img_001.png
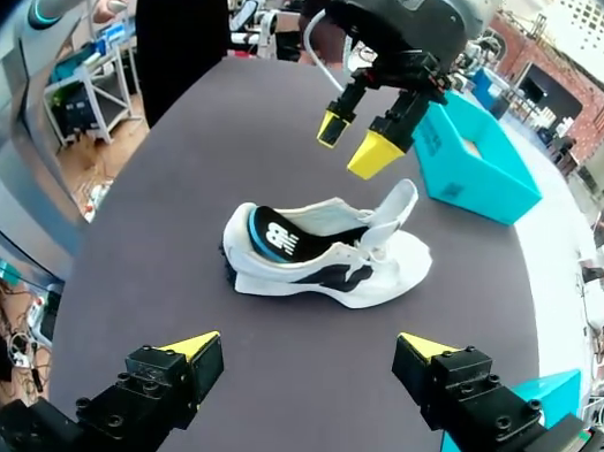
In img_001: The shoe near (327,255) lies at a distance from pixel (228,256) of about 4.5 in.
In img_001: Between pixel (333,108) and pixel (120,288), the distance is 14.5 in.
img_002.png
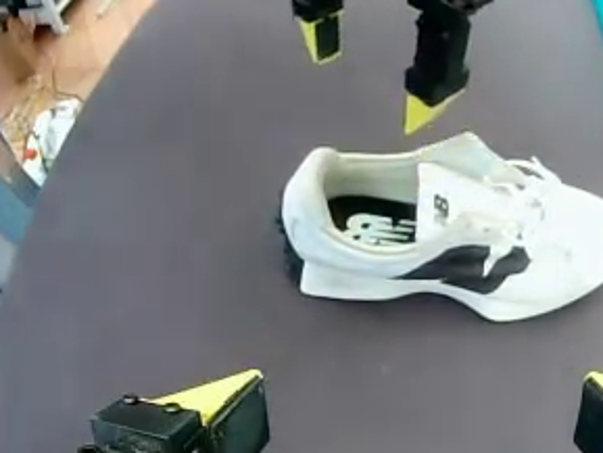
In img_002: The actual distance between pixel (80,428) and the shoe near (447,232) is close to 13.4 in.
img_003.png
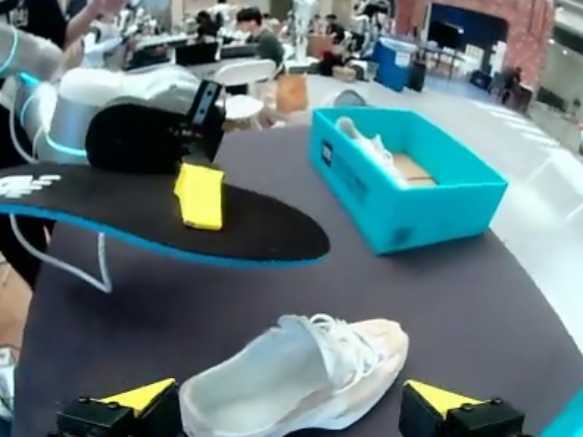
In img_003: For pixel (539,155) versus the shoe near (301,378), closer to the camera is the shoe near (301,378).
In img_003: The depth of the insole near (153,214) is 6.0 in.
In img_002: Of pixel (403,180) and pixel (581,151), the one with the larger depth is pixel (581,151).
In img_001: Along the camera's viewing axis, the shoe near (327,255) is 9.4 in out.
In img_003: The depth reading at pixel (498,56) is 189.7 in.
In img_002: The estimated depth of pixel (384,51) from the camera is 18.4 in.
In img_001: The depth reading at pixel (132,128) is 61.8 in.
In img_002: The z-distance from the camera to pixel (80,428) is 12.5 in.
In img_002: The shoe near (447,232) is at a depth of 10.3 in.
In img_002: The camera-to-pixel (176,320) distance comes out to 13.9 in.
